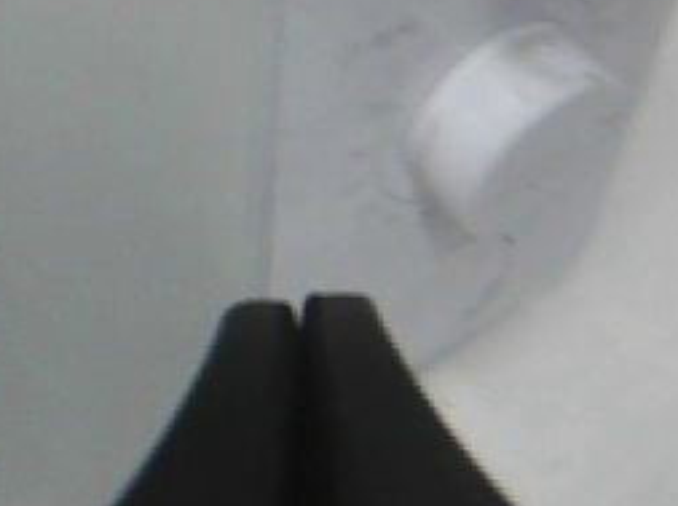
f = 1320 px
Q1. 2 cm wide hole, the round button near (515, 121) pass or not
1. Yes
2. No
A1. 2

